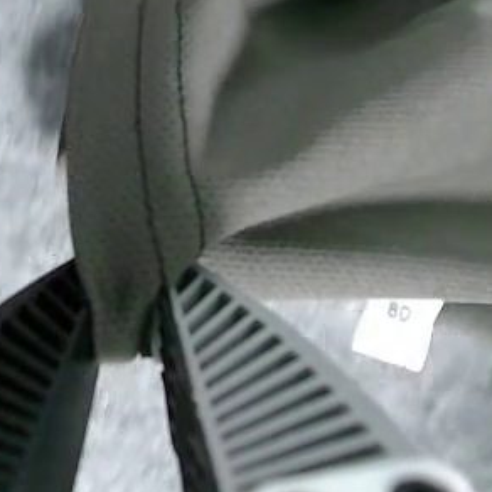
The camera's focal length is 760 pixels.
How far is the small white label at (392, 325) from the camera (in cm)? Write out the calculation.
Real span ≈ 2.1 cm
Endpoints: (358, 315), (429, 337)
Span in pixels = √((429 - 358)² + (337 - 315)²) = 74 px
Depth = focal length × real span / span in pixels = 760 × 2.1 / 74 = 21.6 cm
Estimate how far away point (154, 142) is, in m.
0.134
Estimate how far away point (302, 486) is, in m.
0.074
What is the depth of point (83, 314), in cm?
11.3
